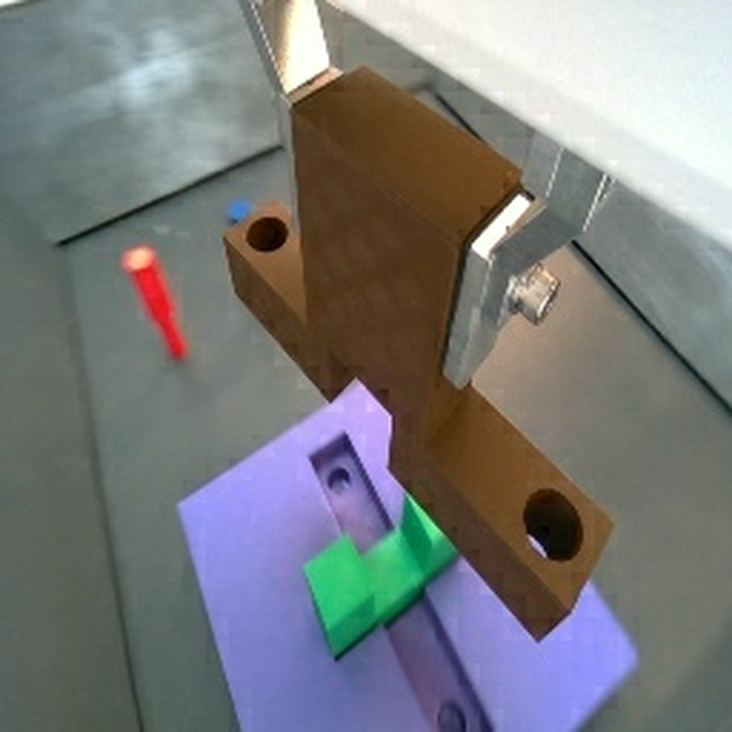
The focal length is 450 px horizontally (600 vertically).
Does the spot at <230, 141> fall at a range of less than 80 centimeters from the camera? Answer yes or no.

yes

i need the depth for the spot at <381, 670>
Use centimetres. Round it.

28 centimeters

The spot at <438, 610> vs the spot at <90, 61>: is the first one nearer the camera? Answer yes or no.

yes

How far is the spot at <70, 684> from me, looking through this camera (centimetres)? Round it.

29 centimeters

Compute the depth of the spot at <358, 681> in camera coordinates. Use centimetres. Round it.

28 centimeters

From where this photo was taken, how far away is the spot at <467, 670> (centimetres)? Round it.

28 centimeters

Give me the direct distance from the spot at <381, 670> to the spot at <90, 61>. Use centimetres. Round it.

59 centimeters

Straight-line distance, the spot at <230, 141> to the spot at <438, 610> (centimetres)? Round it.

51 centimeters

